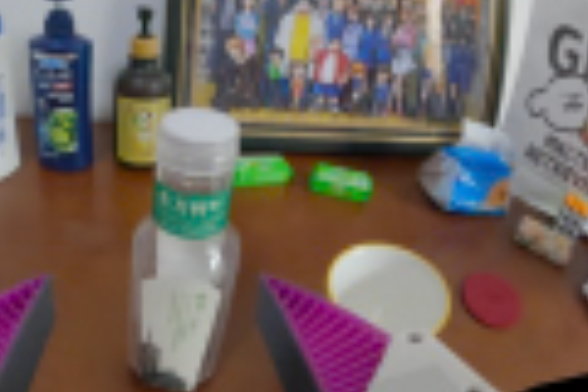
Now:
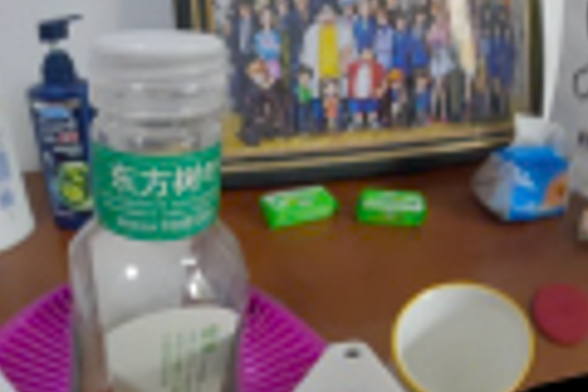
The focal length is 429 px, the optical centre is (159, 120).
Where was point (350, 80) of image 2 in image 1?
[317, 66]
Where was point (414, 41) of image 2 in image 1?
[380, 39]
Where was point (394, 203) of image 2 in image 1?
[344, 179]
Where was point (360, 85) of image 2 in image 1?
[325, 71]
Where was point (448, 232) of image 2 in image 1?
[390, 212]
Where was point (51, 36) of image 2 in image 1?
out of view
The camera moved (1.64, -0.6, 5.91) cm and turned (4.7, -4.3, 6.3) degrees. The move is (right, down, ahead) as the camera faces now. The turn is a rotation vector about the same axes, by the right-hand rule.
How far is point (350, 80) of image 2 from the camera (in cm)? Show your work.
In image 1: (317, 66)
Lens distortion: too large to triangulate
Estimated depth ≈ 50.8 cm
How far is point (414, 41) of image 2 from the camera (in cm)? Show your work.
In image 1: (380, 39)
Lens distortion: too large to triangulate
Estimated depth ≈ 49.4 cm
